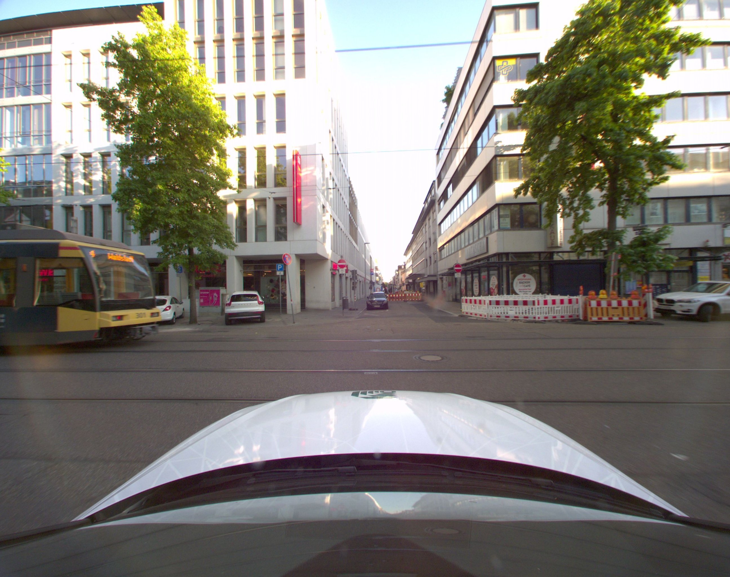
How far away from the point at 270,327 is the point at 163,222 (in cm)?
673

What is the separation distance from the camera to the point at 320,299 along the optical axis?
68.5 ft

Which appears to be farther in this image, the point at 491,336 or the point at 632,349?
the point at 491,336

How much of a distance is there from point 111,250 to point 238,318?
20.3 ft

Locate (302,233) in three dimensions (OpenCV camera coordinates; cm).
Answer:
(-430, -339, 1746)

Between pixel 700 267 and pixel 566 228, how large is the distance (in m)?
8.54

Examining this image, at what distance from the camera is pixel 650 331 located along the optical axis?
29.3ft

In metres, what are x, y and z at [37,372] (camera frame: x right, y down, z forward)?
(-6.81, 1.73, 5.59)

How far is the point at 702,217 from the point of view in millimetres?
16959

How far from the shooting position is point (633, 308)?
38.5ft

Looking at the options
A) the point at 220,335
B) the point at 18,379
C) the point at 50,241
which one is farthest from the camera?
the point at 220,335

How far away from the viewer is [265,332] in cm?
1062

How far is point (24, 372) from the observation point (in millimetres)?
5541

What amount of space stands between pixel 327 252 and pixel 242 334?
11022 millimetres

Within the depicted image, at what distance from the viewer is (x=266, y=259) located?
2097cm

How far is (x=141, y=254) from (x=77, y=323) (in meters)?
2.49

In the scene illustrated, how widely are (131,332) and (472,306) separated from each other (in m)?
14.3

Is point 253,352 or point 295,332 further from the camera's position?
point 295,332

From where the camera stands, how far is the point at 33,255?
7.07 metres

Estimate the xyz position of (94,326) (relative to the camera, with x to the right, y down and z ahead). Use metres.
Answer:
(-7.26, 1.02, 7.19)

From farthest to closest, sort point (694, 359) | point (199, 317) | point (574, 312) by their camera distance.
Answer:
point (199, 317) > point (574, 312) > point (694, 359)

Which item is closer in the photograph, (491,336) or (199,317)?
(491,336)

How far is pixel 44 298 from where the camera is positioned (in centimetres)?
707
